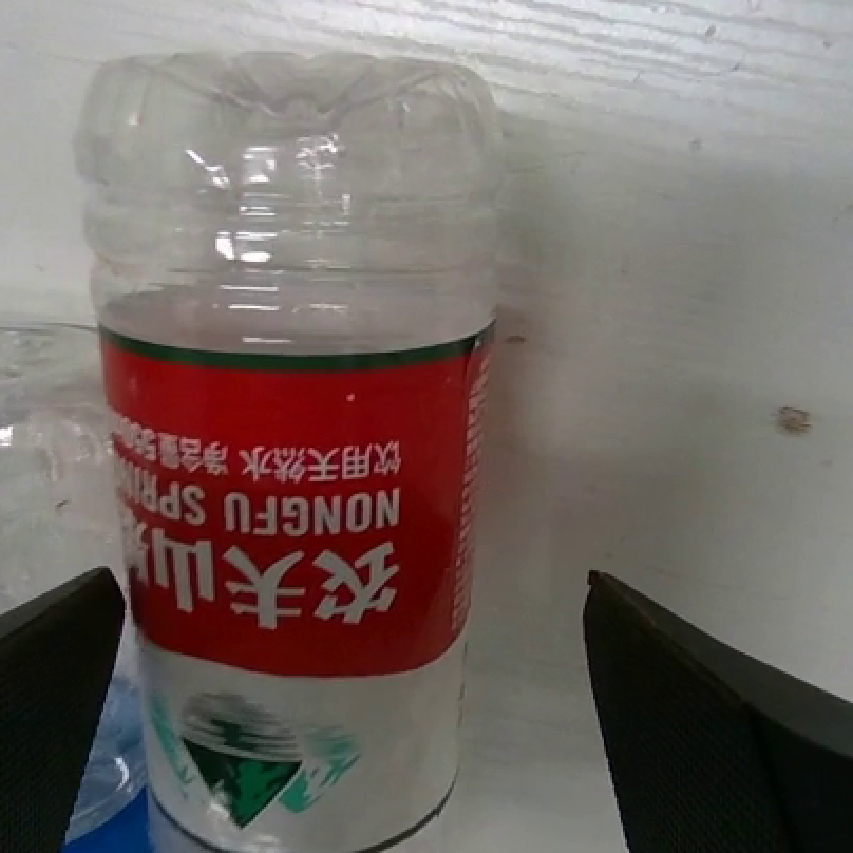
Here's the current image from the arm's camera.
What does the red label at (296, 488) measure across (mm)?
About 55 mm, judging by the image.
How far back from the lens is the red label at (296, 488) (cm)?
It's 11.6 cm away.
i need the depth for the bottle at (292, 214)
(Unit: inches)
4.1 in, roughly.
